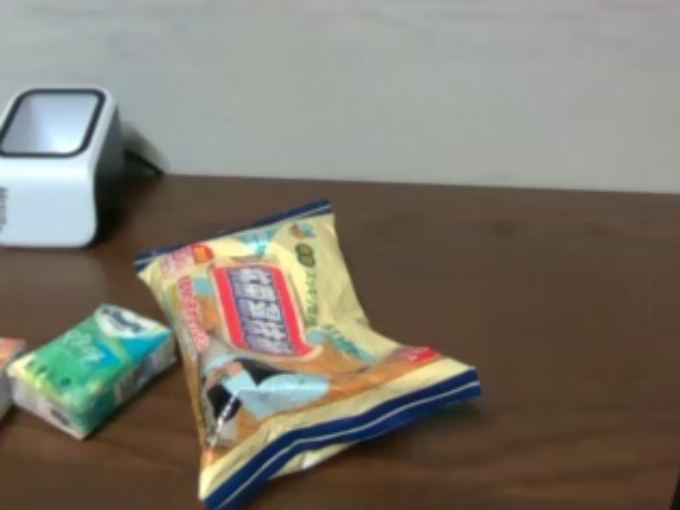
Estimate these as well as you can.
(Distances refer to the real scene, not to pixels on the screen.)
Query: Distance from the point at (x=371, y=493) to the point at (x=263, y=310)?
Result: 111 mm
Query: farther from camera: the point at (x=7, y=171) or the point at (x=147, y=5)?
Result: the point at (x=147, y=5)
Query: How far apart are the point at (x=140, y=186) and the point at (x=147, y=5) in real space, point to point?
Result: 148 mm
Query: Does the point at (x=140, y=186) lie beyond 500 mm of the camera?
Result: yes
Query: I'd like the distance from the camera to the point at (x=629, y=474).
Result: 320 mm
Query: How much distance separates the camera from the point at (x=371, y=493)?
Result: 305 mm
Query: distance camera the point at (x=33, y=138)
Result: 505 mm
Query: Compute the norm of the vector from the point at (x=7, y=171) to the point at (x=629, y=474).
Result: 423 mm
